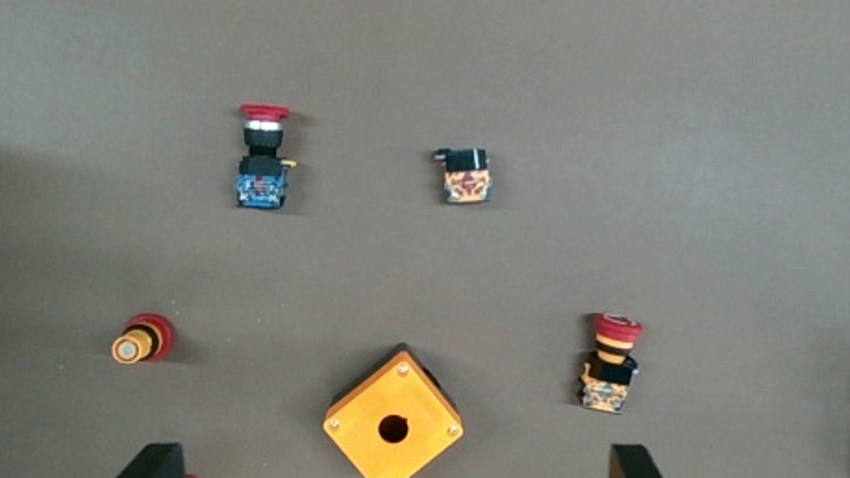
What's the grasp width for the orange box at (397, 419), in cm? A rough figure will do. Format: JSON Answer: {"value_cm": 8}
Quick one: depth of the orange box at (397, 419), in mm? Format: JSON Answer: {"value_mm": 538}
